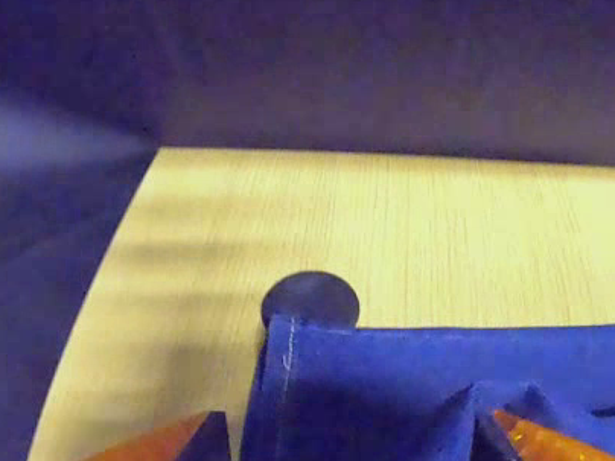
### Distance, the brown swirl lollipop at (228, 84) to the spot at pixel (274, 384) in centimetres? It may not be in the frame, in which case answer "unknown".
unknown

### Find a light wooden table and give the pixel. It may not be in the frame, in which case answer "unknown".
(533, 227)

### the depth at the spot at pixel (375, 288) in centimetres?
26.9 cm

